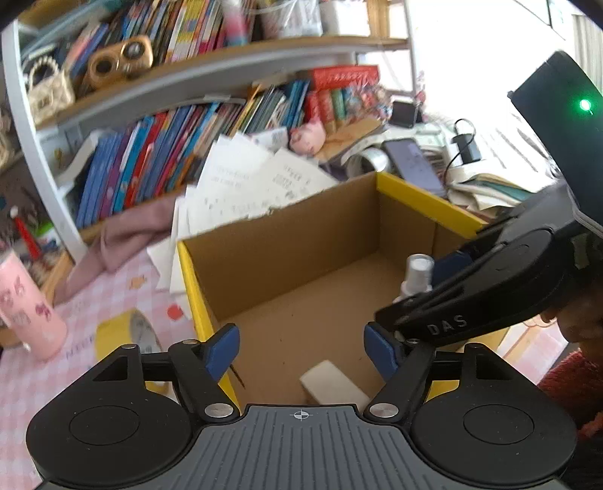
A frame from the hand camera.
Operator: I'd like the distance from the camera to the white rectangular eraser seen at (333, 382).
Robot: 19.9 centimetres
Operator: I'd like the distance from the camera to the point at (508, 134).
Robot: 93.3 centimetres
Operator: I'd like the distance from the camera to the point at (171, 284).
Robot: 37.2 centimetres
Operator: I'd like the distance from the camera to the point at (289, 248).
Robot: 31.0 centimetres
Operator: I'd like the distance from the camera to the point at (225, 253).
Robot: 27.5 centimetres
